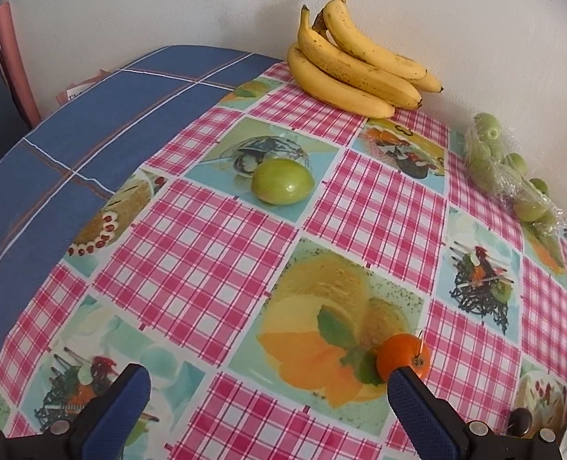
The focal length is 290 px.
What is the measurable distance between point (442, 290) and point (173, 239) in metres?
0.223

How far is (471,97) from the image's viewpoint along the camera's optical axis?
0.332 m

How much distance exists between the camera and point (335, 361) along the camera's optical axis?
17.0 centimetres

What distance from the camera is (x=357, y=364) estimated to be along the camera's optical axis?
17.0cm

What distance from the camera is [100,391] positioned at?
135 millimetres

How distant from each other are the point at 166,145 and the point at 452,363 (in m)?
0.331

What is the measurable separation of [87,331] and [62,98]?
777 mm

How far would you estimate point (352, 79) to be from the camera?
323 millimetres

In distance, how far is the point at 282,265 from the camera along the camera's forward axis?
0.678 feet

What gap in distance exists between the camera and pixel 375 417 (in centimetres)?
14.9

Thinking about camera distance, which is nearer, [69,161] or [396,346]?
[396,346]

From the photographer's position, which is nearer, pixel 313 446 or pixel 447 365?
pixel 313 446

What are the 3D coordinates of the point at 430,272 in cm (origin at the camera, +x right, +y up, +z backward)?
(12.6, -3.1, -21.9)

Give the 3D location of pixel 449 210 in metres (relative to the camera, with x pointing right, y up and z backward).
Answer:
(0.174, 0.028, -0.265)

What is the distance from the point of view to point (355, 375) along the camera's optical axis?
0.544 ft

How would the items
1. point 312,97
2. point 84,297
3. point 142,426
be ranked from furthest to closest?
point 312,97 → point 84,297 → point 142,426

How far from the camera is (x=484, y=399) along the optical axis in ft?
0.521

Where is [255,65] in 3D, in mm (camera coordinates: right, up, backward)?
(-41, 272, -413)

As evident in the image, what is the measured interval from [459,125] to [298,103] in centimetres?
25.9

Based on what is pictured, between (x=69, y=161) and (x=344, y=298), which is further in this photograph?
(x=69, y=161)

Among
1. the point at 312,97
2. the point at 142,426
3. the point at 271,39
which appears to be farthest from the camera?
the point at 271,39

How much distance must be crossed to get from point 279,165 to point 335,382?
16.2cm

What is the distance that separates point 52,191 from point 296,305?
273 mm
